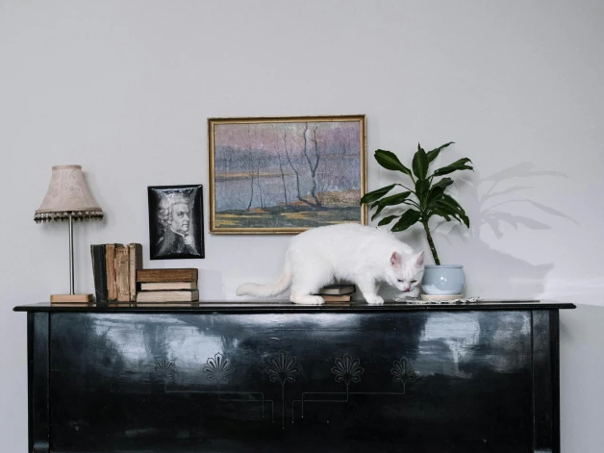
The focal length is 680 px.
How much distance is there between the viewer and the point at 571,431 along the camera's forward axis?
2.83 meters

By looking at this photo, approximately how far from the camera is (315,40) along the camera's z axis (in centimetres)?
294

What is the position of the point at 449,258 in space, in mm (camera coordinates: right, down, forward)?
(623, 134, 2868)

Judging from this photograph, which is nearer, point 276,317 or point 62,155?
point 276,317

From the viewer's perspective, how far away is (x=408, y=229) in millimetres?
2890

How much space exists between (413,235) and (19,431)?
1951mm

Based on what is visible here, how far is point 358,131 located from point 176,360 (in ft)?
3.94

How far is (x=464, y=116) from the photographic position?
2881mm

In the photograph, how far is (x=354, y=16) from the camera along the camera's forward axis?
2935 millimetres

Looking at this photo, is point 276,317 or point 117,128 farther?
point 117,128

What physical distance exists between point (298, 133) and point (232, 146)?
0.29 meters

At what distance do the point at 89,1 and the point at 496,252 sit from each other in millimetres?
2109

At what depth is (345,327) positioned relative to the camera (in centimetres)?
253

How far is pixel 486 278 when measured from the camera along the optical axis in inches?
112

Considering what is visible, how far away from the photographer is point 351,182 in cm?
288

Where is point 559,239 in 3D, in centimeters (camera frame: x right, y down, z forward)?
(108, 6, 285)

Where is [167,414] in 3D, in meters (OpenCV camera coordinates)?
(-0.51, 0.71, 2.58)

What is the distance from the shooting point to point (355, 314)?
2517mm

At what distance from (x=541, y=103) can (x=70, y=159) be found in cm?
206

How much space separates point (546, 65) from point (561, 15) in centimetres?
22
